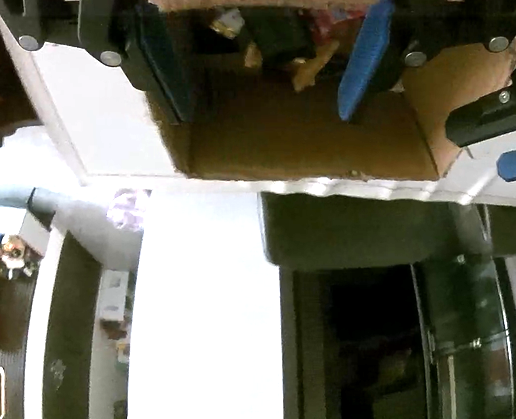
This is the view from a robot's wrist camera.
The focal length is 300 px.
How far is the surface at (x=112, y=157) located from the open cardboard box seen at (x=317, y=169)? ~34.7 cm
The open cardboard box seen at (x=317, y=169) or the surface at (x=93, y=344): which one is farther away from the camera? The surface at (x=93, y=344)
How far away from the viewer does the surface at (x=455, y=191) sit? ~53.4 cm
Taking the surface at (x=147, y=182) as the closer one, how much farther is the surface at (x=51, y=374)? ~135.2 cm
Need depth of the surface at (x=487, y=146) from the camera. ~41.0 cm
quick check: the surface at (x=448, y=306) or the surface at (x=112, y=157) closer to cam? The surface at (x=112, y=157)
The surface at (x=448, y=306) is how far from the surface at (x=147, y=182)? ~158.2 cm
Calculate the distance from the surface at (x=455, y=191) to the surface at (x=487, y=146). ~14.4 cm
